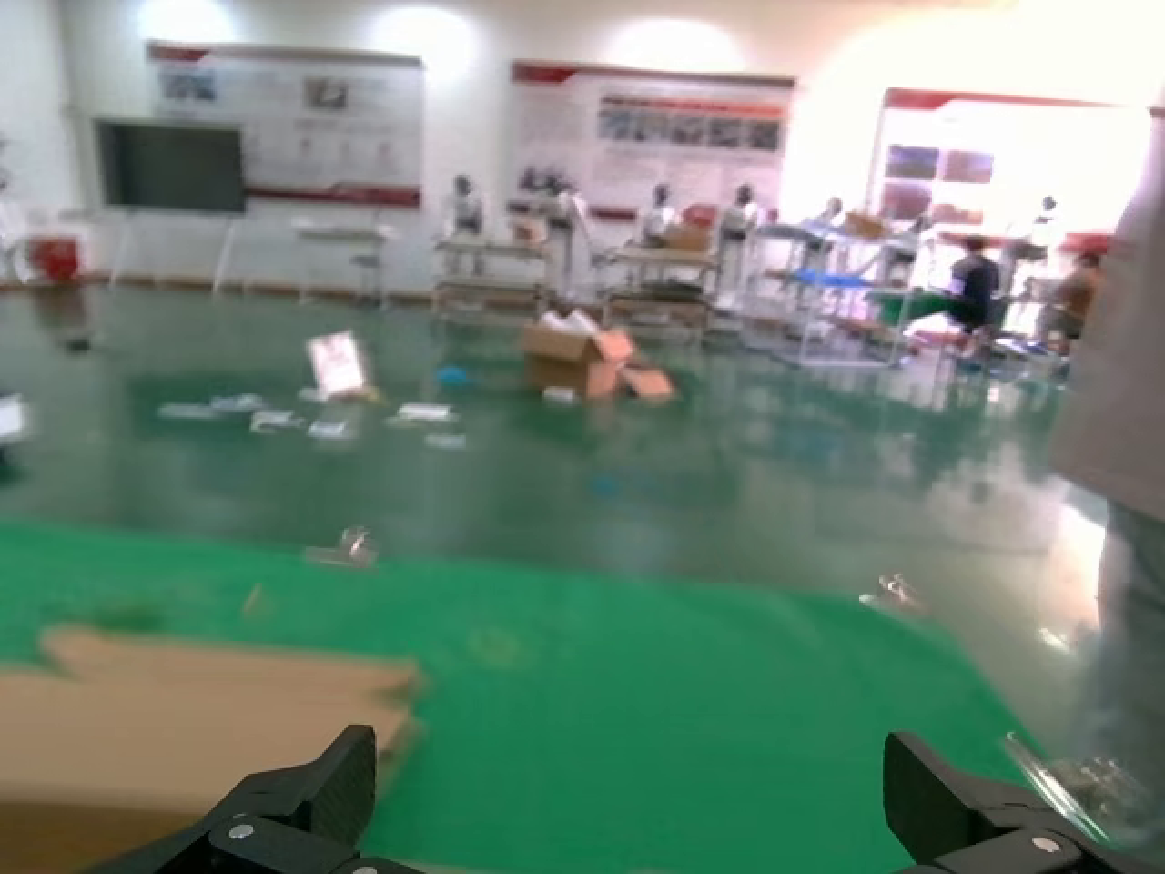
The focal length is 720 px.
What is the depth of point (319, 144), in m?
6.011
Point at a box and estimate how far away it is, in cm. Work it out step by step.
Location: (565, 359)
Endpoints: (526, 357), (618, 366)
Size in the image = √((618 - 526)² + (366 - 357)²) = 92 px
True size ≈ 58.3 cm
Depth = focal length × true size / size in the image = 720 × 58.3 / 92 = 456.3 cm
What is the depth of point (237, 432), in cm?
342.5
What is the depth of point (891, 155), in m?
5.730
